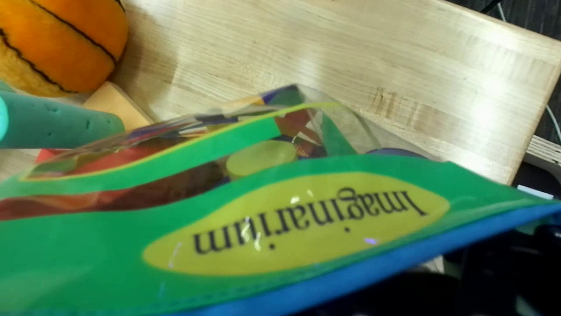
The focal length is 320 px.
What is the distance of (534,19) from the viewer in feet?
3.573

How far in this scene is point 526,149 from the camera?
309 mm

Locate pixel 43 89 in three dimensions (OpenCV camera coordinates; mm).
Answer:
(-213, -61, 289)

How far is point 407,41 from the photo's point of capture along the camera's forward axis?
1.044 feet

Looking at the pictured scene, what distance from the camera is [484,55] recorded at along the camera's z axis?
31.1cm

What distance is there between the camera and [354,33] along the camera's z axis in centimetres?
32.3

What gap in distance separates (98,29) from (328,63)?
21.5 cm

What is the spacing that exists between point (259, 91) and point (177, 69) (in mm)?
92

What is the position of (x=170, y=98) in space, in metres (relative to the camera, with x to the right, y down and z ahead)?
(-0.118, -0.063, 0.343)

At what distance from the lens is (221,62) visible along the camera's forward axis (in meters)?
0.337

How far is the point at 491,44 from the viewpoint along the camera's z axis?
31.0cm

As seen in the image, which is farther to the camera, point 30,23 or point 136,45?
point 136,45

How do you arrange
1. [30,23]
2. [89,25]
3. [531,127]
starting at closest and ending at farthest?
1. [30,23]
2. [89,25]
3. [531,127]

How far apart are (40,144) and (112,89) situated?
0.373 ft

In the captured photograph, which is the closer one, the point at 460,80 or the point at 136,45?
the point at 460,80

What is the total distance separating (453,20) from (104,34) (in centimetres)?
33.0

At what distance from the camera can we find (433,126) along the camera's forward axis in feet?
1.035
